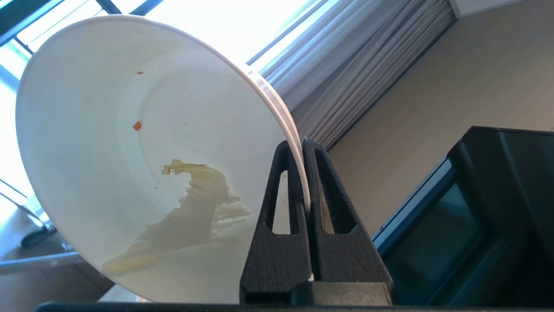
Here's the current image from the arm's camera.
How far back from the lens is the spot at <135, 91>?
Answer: It's 15.3 cm away.
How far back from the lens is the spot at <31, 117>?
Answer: It's 13.8 cm away.
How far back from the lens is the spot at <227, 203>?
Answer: It's 19.1 cm away.
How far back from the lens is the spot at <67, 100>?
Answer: It's 14.0 cm away.
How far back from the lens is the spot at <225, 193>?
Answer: It's 19.1 cm away.
